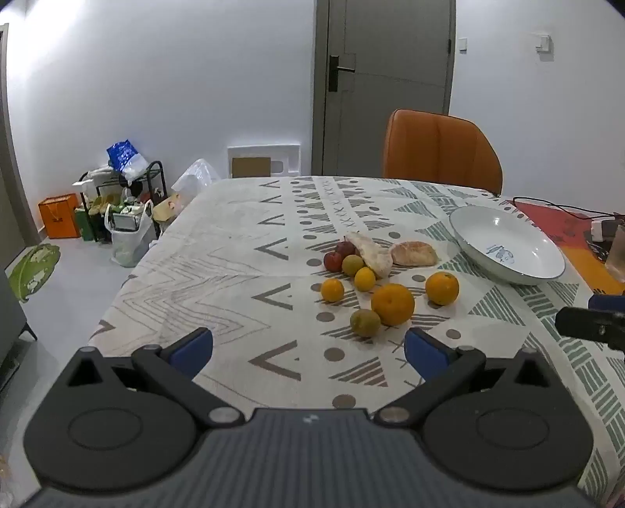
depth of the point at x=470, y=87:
129 centimetres
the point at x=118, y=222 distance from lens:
147 centimetres
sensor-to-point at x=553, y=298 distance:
31 centimetres
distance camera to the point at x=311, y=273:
34 centimetres
